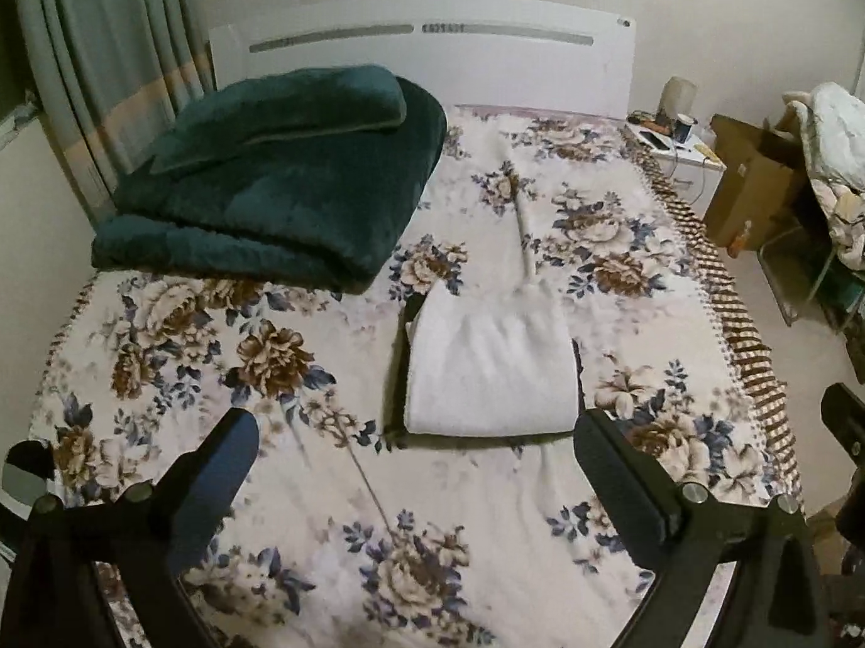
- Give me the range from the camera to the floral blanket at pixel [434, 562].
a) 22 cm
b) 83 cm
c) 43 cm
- c)
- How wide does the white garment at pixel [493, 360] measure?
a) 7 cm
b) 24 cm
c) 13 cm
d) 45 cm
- b)
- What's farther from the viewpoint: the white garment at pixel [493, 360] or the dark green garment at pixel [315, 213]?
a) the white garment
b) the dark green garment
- b)
